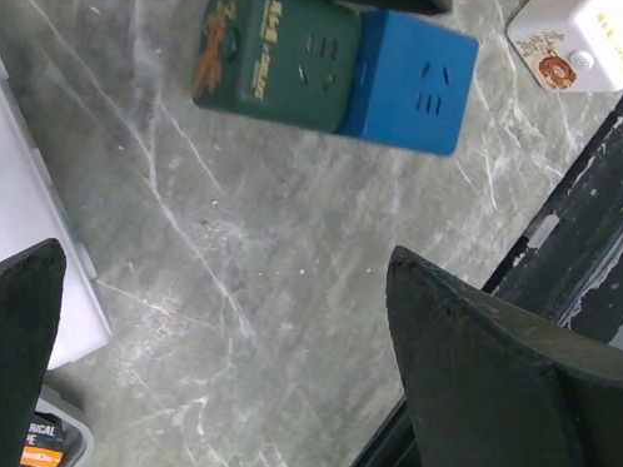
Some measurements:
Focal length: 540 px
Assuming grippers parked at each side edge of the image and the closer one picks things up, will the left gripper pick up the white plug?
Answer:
No.
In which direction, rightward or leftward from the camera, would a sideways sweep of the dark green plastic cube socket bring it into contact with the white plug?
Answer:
Rightward.
